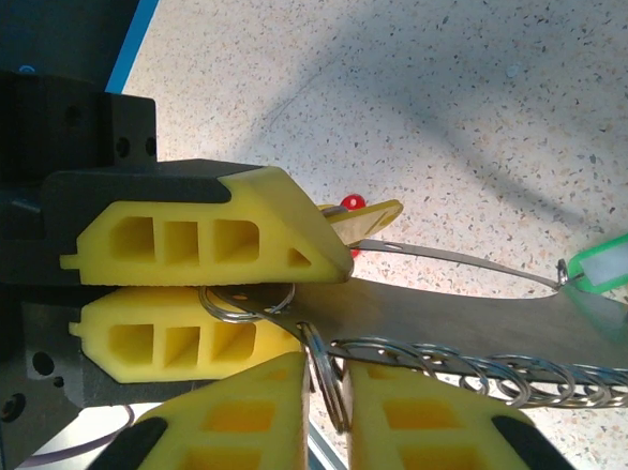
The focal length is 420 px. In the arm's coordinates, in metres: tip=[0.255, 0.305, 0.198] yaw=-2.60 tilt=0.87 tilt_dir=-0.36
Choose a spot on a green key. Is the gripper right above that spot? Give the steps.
Green key: at (616, 261)
Spot straight below the gripper: (516, 323)
Offset right in the image: about 0.051 m
Offset up in the image: about 0.032 m
Image right, in the arm's axes = (cos(yaw), sin(yaw)) = (cos(-2.60), sin(-2.60)) = (-0.857, -0.516)
Image up, in the arm's axes = (-sin(yaw), cos(yaw)) = (0.516, -0.857)
Move = offset right * image right + offset up * image up = 0.051 * (-0.857, -0.516) + 0.032 * (0.516, -0.857) = (-0.027, -0.054) m
Goal = tip + move = (0.255, 0.305) + (-0.027, -0.054) = (0.228, 0.251) m
Length of the move = sqrt((-0.027)^2 + (-0.054)^2) = 0.060 m
Lined up (within 0.02 m)? 0.060 >= 0.02, so no
